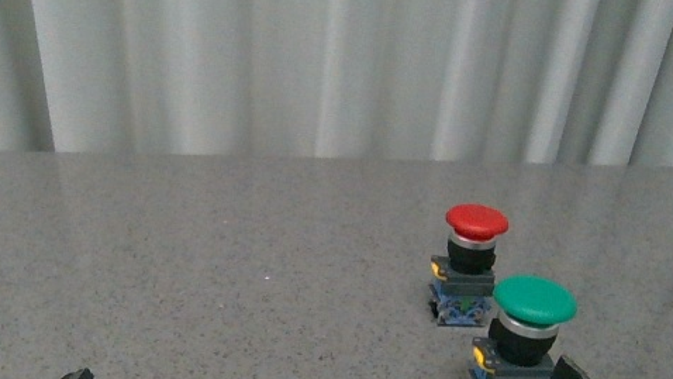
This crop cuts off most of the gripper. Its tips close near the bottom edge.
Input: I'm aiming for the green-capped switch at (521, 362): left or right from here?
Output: Right!
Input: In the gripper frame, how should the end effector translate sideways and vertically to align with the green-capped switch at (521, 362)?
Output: Move 12.0 cm to the right and 11.5 cm down.
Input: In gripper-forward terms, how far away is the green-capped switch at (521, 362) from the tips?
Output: Roughly 13.8 cm ahead of the tips.
